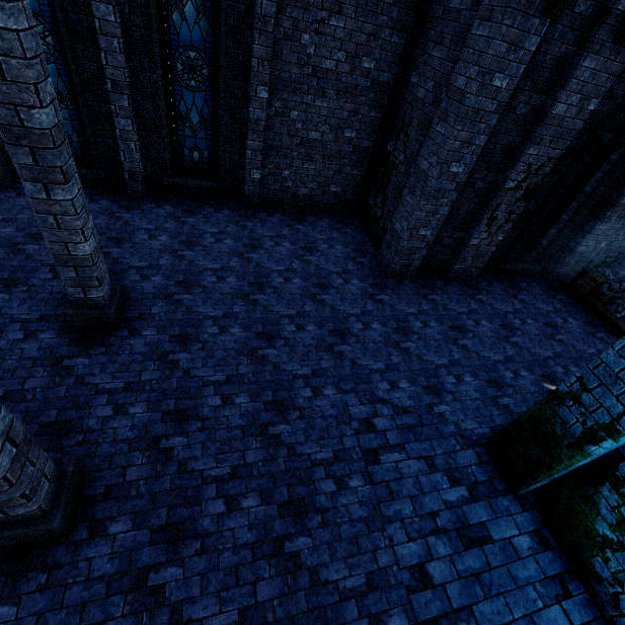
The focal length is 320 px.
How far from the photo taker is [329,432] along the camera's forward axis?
16.8 ft

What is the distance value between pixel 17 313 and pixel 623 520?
920cm

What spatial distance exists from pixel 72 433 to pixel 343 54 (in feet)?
30.1

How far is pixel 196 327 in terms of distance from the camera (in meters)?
6.05

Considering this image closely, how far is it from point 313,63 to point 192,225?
15.7 feet

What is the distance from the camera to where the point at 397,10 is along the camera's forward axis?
23.8 ft

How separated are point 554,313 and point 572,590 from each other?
6.80 metres

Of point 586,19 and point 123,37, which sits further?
point 123,37

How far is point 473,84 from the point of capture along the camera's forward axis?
5620 mm

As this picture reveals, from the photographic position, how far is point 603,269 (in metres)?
10.9

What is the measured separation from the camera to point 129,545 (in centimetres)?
365

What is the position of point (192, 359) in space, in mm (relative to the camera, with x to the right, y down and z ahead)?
(-2045, 800, 5555)

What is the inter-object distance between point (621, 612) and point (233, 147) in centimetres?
1102

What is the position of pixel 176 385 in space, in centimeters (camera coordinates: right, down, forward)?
(-215, 116, 515)

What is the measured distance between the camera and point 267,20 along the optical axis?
684cm

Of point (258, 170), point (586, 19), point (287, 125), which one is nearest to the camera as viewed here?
point (586, 19)

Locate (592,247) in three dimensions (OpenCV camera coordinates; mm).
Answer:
(8196, -1897, 9475)

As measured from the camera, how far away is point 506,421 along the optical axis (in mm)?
5970

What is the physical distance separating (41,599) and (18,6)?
18.5ft

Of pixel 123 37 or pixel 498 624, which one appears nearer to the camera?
pixel 498 624

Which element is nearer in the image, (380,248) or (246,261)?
(246,261)

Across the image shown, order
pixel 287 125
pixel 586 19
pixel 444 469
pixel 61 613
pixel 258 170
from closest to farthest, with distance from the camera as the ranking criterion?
pixel 61 613 → pixel 444 469 → pixel 586 19 → pixel 287 125 → pixel 258 170

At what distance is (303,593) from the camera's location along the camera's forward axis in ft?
12.0
